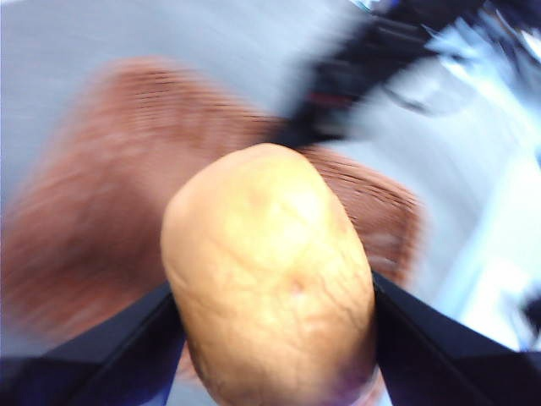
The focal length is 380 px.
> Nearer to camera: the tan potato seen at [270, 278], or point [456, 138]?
tan potato seen at [270, 278]
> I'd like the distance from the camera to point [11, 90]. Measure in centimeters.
50.2
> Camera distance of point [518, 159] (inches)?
26.9
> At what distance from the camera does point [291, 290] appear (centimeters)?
9.0
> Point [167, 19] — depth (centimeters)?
66.1
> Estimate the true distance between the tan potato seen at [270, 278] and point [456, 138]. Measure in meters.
0.678
